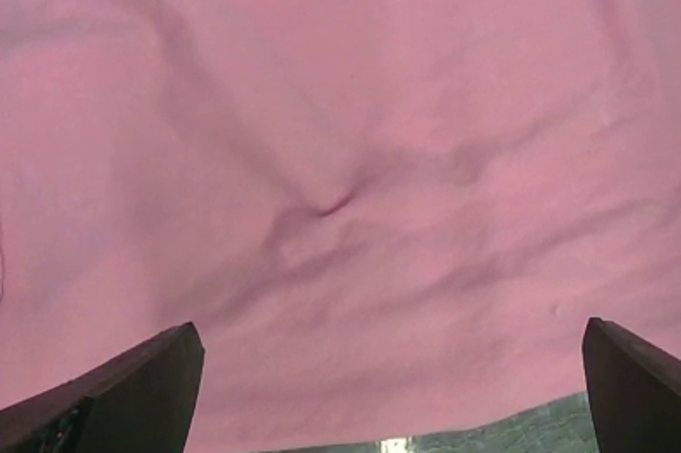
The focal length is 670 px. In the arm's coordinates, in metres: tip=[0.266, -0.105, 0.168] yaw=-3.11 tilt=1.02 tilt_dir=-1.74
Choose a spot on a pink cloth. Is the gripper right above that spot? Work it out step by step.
Pink cloth: at (393, 110)
Going straight down, the gripper lands at: (286, 332)
Error right in the picture ≈ 0.050 m
Error up in the picture ≈ 0.104 m
Picture right, in the arm's axes = (cos(yaw), sin(yaw)) = (cos(-3.11), sin(-3.11)) = (-1.000, -0.032)
Picture up, in the arm's axes = (-sin(yaw), cos(yaw)) = (0.032, -1.000)
Move = error right × picture right + error up × picture up = 0.050 × (-1.000, -0.032) + 0.104 × (0.032, -1.000) = (-0.047, -0.106) m
New position = tip + move = (0.266, -0.105) + (-0.047, -0.106) = (0.219, -0.211) m
Length of the move = √((-0.047)² + (-0.106)²) = 0.116 m
Lined up (within 0.02 m)? 0.116 ≥ 0.02, so no
